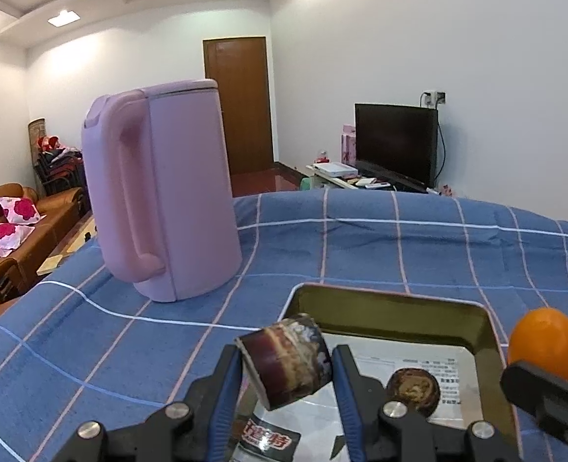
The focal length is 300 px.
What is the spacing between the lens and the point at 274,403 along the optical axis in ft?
0.322

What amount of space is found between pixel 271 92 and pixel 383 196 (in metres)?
4.162

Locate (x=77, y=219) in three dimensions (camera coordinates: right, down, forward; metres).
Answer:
(-2.049, -0.190, 2.486)

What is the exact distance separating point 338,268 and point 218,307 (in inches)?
5.33

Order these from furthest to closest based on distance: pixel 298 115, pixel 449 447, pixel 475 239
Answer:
pixel 298 115
pixel 475 239
pixel 449 447

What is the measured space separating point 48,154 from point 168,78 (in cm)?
182.1

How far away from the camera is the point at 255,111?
404.5 centimetres

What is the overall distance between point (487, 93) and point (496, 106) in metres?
0.081

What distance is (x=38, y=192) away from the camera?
2848 mm

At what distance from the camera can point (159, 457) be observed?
51mm

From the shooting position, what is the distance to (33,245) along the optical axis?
1.590 metres

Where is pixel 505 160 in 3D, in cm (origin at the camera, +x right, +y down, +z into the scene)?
(103.0, -37.6, 111.0)

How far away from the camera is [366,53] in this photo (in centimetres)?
193.7

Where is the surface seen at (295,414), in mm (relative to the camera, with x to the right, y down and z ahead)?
(7, 113, 161)

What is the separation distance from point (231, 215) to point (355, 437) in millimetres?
288

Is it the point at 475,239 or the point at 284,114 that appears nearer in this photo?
the point at 475,239

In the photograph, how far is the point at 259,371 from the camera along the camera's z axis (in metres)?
0.098

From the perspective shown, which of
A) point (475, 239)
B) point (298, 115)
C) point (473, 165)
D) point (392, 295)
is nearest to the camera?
point (392, 295)

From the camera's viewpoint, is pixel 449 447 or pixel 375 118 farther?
pixel 375 118

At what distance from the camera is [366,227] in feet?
1.155

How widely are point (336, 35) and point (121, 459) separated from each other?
2892 mm

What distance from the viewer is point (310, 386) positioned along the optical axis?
0.331 ft

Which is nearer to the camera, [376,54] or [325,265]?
[325,265]
